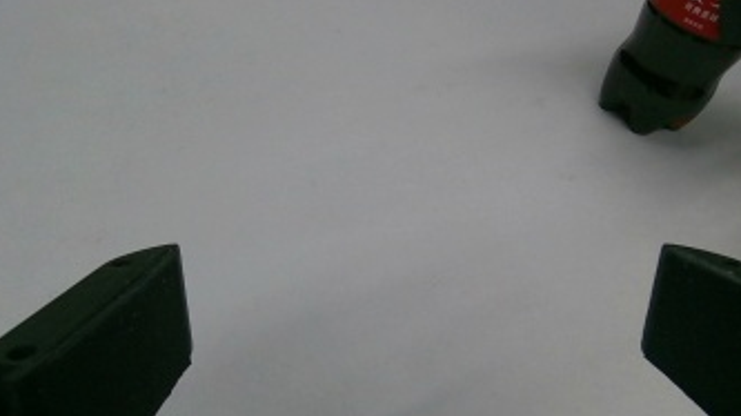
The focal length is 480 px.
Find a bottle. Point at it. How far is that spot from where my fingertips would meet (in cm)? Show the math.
Where the fingertips would meet: at (428, 266), depth ≈ 11.2 cm
Bottle: at (670, 63), depth ≈ 26.5 cm
Ahead = object depth - fingertip depth = 26.5 - 11.2 = 15.3 cm
Right of the fingertips ≈ 14.8 cm
Down from the fingertips ≈ -11.0 cm
Straight-line distance = sqrt(ahead^2 + right^2 + down^2) = sqrt(15.3^2 + 14.8^2 + (-11.0)^2) = 24.0 cm
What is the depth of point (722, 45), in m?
0.248
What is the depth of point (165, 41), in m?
0.288
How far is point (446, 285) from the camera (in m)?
0.218
